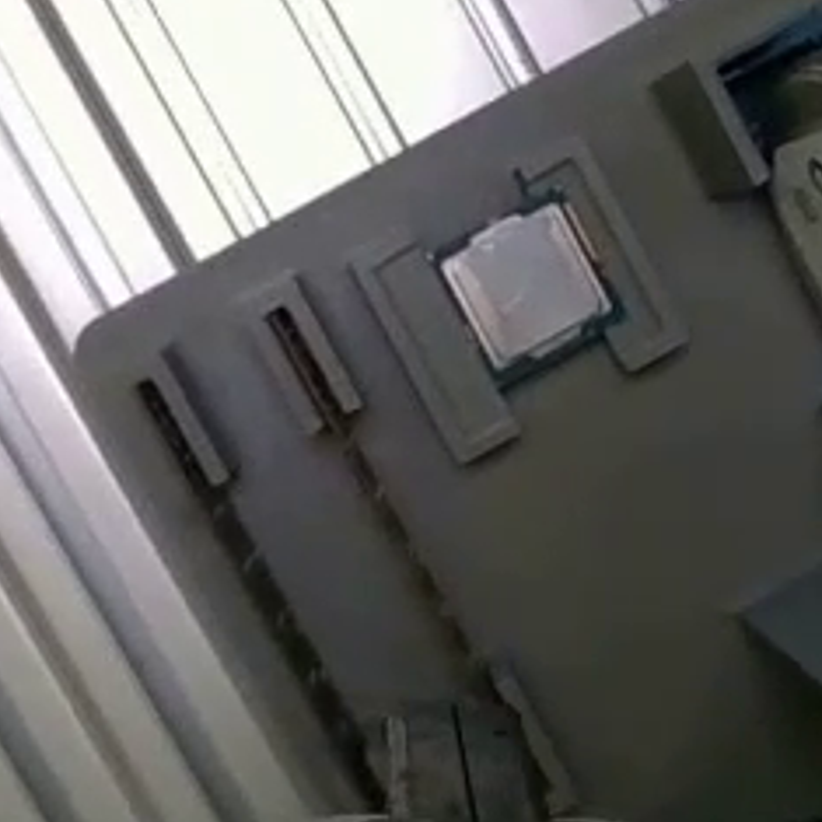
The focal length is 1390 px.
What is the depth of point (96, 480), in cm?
35.6
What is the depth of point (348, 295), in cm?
34.2
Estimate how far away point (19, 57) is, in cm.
35.0
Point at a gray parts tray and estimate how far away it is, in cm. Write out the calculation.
Pixel: (498, 404)
Endpoints: (418, 144), (790, 818)
Apparent span = sqrt((790 - 418)^2 + (818 - 144)^2) = 770 px
Actual span ≈ 19.7 cm
Depth = focal length * actual span / apparent span = 1390 * 19.7 / 770 = 35.6 cm
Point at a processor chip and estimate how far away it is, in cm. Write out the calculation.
Pixel: (529, 292)
Endpoints: (497, 226), (559, 351)
Apparent span = sqrt((559 - 497)^2 + (351 - 226)^2) = 140 px
Actual span ≈ 3.4 cm
Depth = focal length * actual span / apparent span = 1390 * 3.4 / 140 = 33.8 cm
